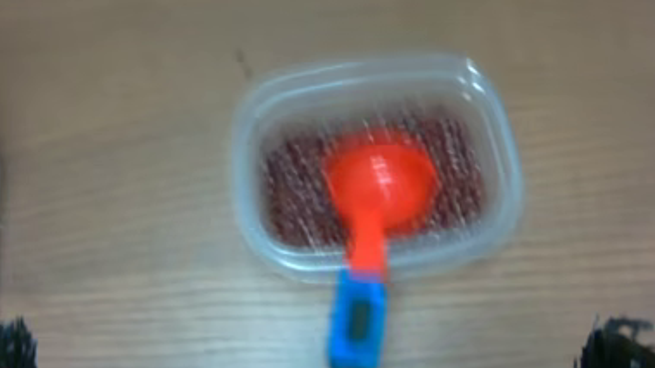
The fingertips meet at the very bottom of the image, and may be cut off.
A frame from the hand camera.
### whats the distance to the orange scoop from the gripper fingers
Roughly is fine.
10 in

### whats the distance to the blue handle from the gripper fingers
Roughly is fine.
7 in

